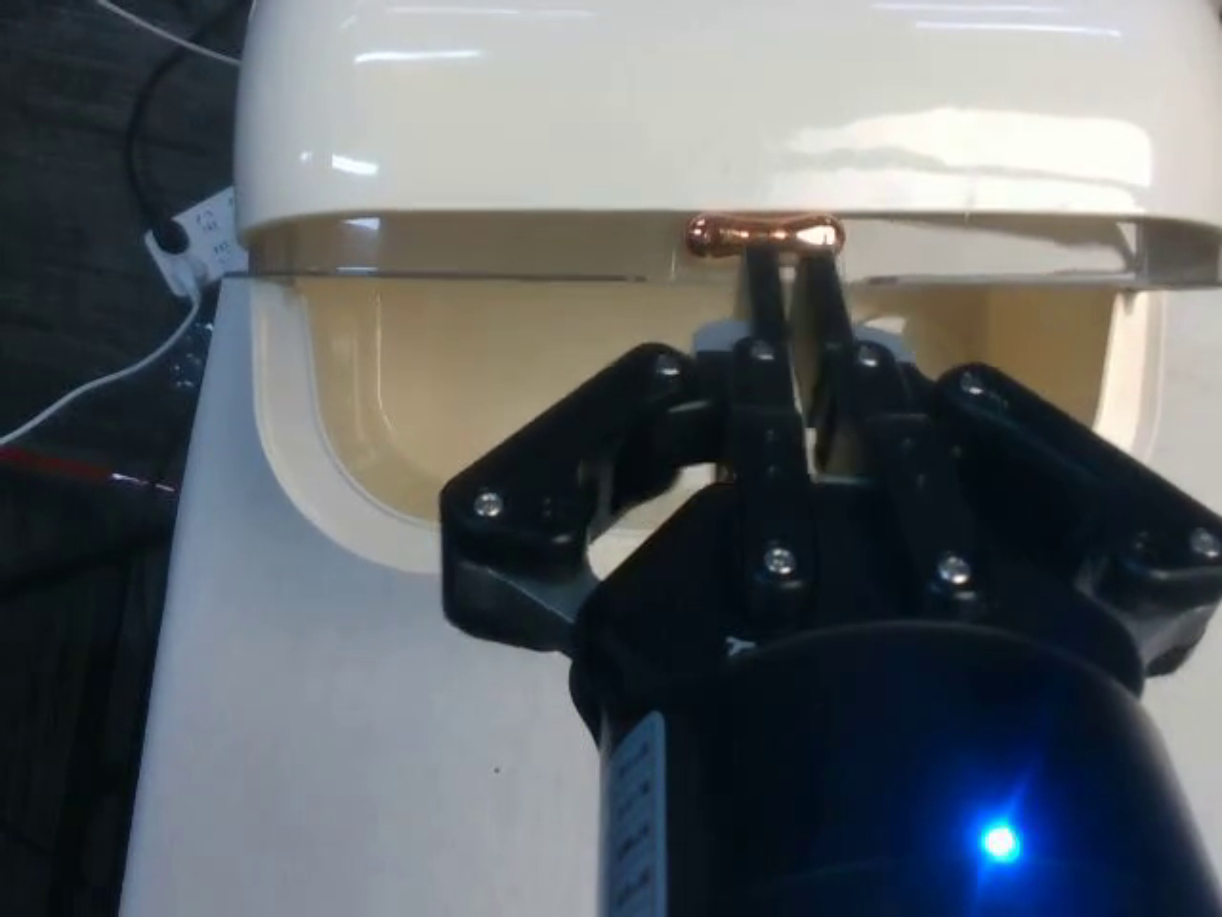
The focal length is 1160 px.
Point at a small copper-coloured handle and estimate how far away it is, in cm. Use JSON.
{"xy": [715, 234], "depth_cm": 32.0}
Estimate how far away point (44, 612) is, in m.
1.31
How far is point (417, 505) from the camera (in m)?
0.48
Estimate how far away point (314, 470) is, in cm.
44.9
